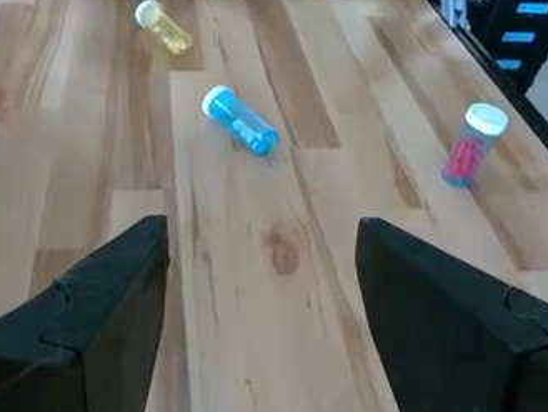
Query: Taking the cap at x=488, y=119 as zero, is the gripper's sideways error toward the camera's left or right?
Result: Left
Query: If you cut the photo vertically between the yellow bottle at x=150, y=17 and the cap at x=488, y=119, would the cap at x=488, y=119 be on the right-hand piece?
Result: Yes
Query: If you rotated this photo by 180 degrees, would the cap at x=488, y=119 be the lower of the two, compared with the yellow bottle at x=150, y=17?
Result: No
